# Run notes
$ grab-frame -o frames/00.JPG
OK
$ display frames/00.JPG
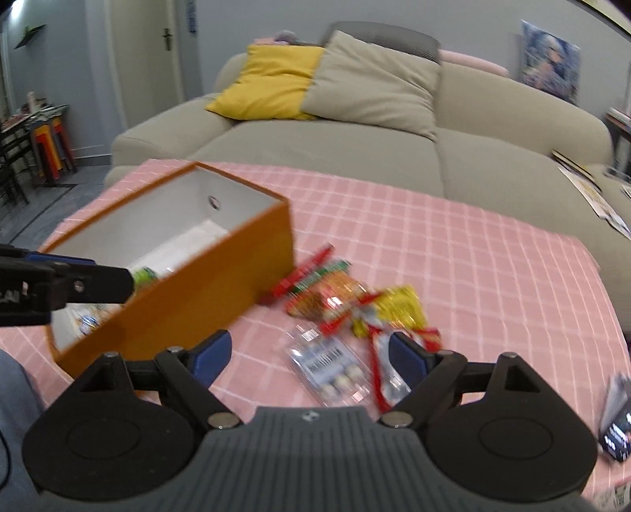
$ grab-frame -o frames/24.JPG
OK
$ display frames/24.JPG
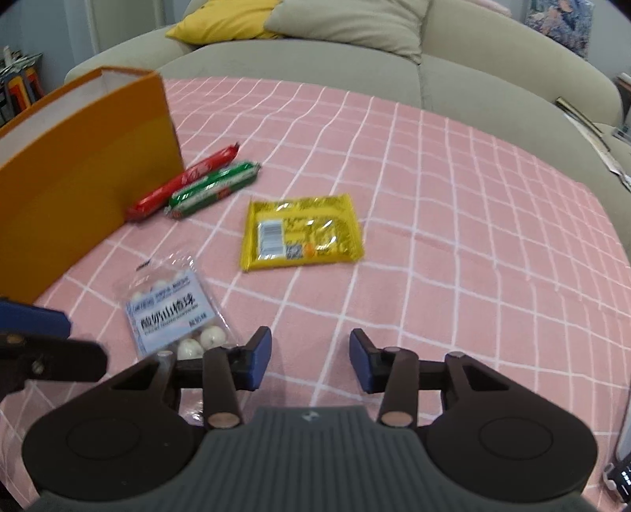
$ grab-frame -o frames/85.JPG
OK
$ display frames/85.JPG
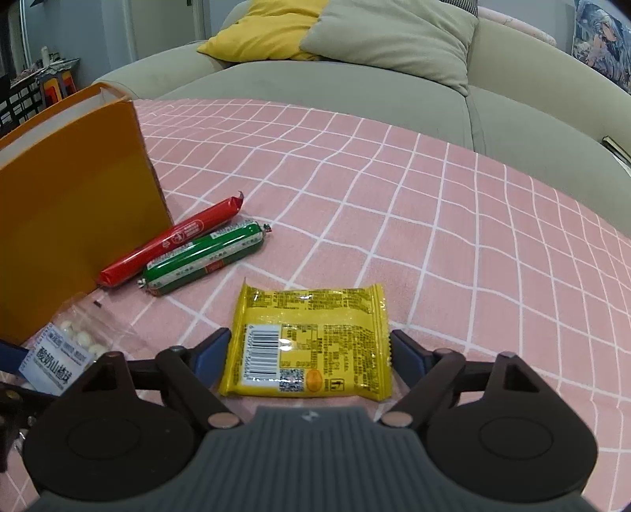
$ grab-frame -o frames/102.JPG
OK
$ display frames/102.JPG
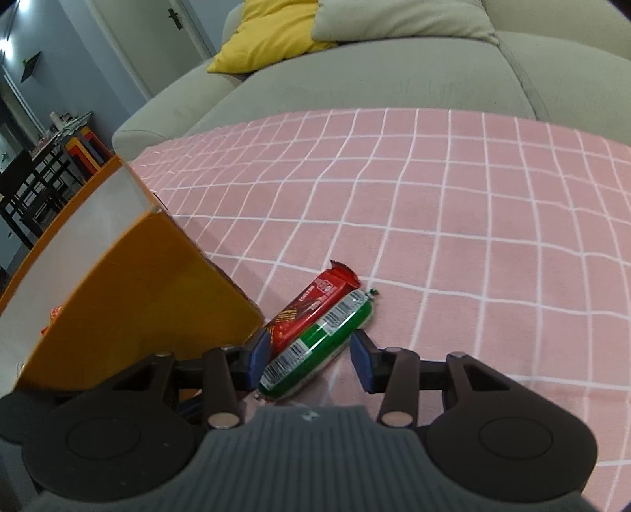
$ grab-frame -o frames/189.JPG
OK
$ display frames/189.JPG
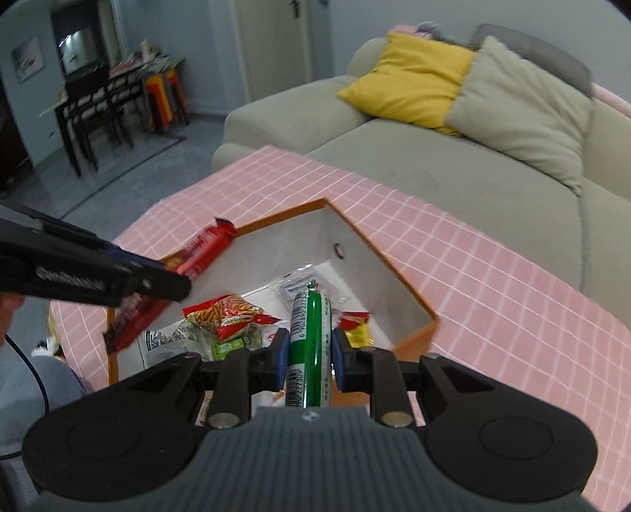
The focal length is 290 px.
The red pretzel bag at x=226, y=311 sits 12.4 inches from the camera.
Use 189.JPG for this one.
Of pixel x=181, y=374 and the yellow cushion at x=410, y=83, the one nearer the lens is pixel x=181, y=374.
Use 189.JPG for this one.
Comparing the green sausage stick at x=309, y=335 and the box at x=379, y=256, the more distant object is the box.
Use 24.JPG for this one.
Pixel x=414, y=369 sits 3.3 inches from the camera.
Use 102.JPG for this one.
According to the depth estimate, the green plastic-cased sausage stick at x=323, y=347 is 6.0 inches from the camera.
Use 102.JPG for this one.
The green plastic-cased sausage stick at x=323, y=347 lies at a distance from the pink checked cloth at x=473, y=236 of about 5.0 inches.
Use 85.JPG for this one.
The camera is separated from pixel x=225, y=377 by 5.2 inches.
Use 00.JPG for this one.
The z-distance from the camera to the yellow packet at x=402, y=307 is 13.2 inches.
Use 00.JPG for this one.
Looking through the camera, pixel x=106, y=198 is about 22.9 inches away.
